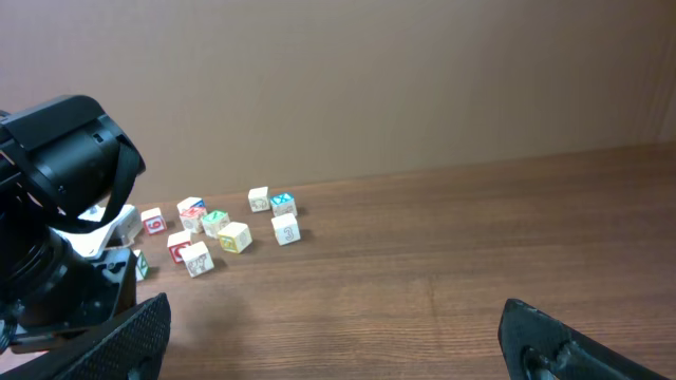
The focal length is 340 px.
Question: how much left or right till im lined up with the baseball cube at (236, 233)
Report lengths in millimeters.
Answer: left by 135

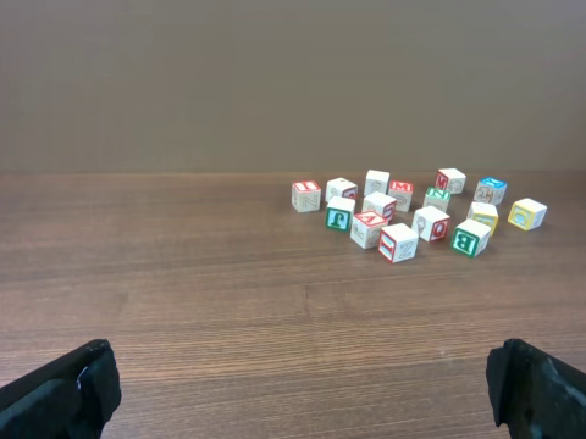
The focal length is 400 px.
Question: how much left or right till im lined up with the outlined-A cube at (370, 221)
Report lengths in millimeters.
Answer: right by 69

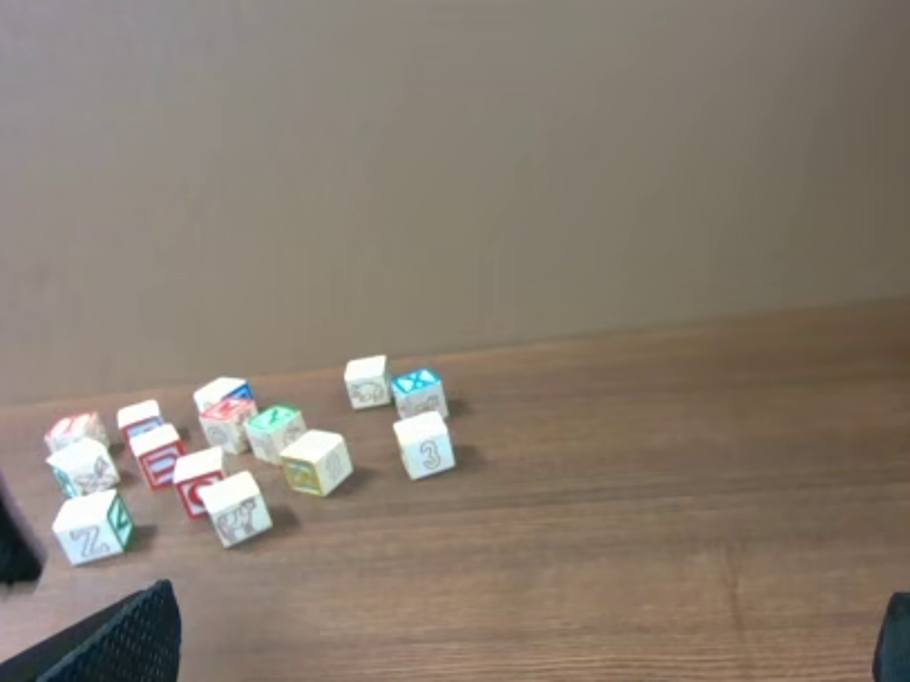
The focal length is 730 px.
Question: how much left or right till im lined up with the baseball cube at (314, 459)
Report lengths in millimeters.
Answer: left by 137

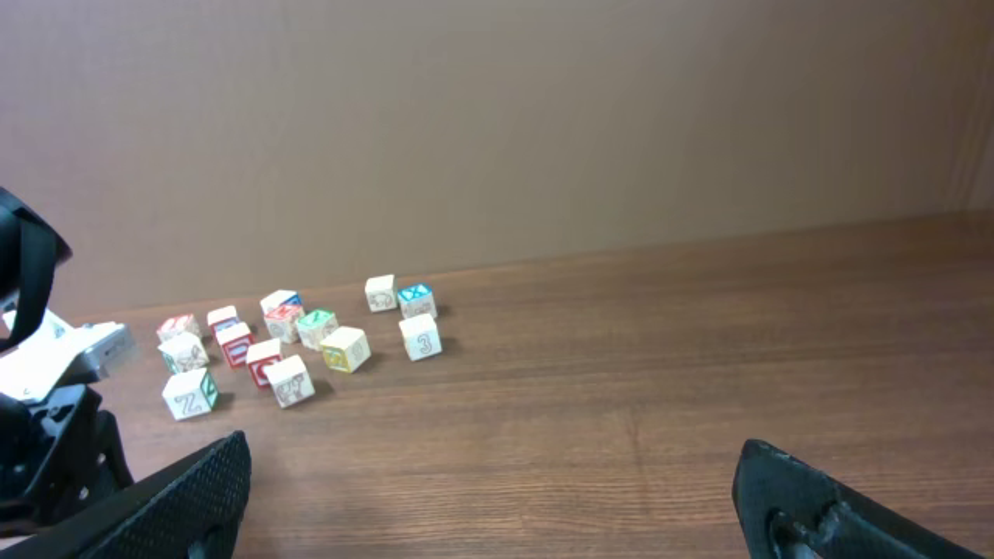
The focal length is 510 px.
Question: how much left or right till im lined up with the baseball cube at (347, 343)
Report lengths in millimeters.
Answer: left by 135

